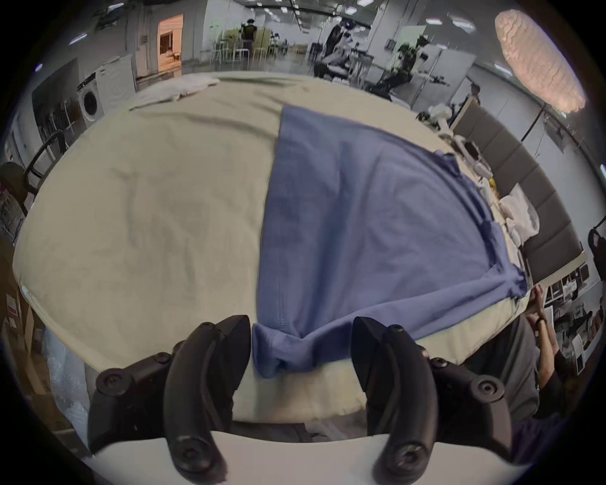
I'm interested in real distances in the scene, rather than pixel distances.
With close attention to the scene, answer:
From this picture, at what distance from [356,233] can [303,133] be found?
20.3cm

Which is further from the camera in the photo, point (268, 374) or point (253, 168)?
point (253, 168)

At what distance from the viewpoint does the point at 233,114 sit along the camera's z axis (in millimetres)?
277

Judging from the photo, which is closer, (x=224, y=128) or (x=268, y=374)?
(x=268, y=374)

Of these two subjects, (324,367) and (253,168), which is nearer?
(324,367)

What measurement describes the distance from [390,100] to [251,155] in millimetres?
2697

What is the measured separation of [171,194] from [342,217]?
0.202 m

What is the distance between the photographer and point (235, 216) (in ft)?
0.569

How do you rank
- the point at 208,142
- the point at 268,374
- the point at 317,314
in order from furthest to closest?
the point at 208,142 > the point at 317,314 > the point at 268,374

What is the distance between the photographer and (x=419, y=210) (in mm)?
243

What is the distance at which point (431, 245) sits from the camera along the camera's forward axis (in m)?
0.217

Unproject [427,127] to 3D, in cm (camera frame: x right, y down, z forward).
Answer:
(64.6, -60.3, 65.7)

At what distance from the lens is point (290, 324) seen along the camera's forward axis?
137 mm

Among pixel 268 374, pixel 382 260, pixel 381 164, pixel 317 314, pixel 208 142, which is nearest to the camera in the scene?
pixel 268 374

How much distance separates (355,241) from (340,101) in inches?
20.59

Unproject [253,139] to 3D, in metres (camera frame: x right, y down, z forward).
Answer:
(-0.077, -0.161, 0.242)

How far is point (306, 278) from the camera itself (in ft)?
0.526

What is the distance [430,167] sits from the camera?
33.3cm

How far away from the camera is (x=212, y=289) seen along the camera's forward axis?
0.137 meters

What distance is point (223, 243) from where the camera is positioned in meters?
0.157

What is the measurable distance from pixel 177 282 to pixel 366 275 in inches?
7.09

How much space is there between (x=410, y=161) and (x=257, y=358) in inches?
16.74

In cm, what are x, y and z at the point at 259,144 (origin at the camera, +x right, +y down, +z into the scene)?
(-6.5, -14.7, 23.7)
